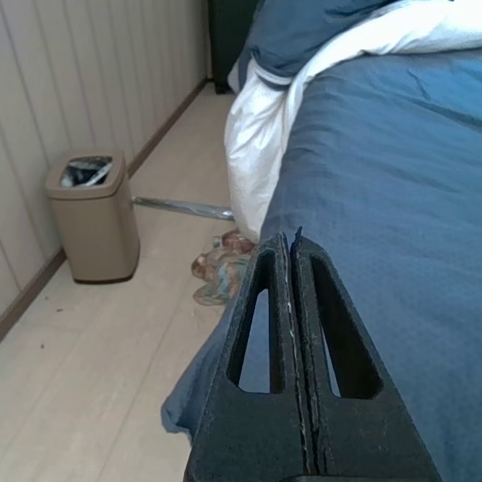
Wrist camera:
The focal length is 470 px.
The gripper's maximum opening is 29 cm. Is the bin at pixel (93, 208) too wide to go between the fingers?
No
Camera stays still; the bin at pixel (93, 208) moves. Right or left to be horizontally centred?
Right
